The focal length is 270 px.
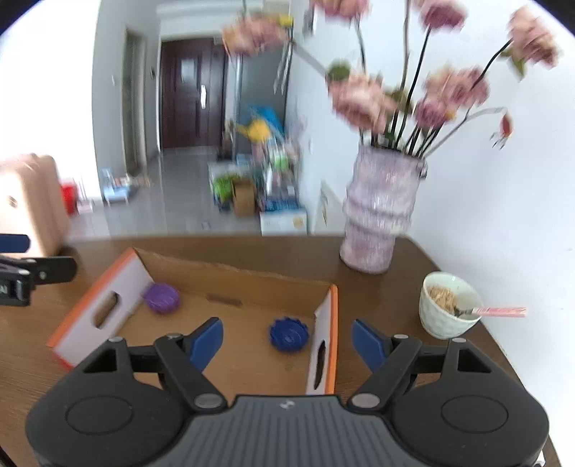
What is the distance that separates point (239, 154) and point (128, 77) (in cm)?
205.8

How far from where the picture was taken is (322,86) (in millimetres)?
1400

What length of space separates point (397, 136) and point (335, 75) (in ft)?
0.483

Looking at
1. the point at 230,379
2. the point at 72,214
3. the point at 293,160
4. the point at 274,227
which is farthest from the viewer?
the point at 72,214

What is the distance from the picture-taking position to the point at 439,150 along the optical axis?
0.536 meters

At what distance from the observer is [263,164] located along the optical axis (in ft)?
7.022

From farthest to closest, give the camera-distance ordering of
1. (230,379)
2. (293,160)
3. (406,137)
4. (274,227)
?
1. (293,160)
2. (274,227)
3. (406,137)
4. (230,379)

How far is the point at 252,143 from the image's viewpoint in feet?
8.346

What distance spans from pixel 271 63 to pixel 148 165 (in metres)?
2.406

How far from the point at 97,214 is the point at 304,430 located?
9.725ft

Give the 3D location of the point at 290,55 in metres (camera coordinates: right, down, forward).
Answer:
(0.021, -2.134, 2.209)

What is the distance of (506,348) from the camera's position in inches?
13.89

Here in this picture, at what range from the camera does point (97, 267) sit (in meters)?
0.447

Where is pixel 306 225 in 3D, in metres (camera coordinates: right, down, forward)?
(0.117, -0.223, 1.743)

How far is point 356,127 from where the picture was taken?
10.37 inches

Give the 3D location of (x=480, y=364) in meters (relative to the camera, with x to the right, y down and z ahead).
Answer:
(0.063, 0.035, 0.066)

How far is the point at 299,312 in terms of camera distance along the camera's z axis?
40.6 centimetres

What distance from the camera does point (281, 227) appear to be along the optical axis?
1739mm

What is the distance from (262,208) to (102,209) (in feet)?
5.885

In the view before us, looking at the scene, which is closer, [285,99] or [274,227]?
[274,227]

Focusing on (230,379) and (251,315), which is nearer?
(230,379)

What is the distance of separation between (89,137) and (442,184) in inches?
114.71

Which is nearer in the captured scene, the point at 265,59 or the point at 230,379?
the point at 230,379
